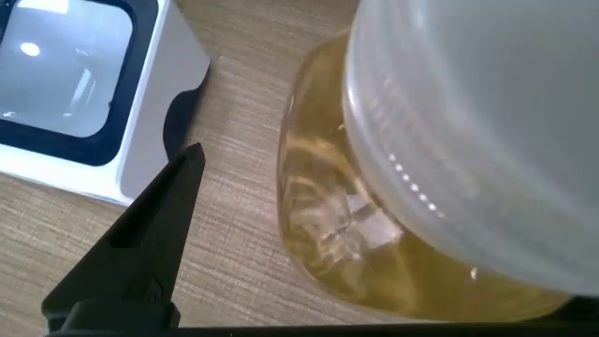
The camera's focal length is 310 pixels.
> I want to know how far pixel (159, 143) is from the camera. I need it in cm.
Approximately 15.3 centimeters.
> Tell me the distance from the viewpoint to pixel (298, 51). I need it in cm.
20.7 centimeters or so.
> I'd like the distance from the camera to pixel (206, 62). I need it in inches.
7.2 inches.
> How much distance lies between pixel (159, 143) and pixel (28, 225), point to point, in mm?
Around 107 millimeters.
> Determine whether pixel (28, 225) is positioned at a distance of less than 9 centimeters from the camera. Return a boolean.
False
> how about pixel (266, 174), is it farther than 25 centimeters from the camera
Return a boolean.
False
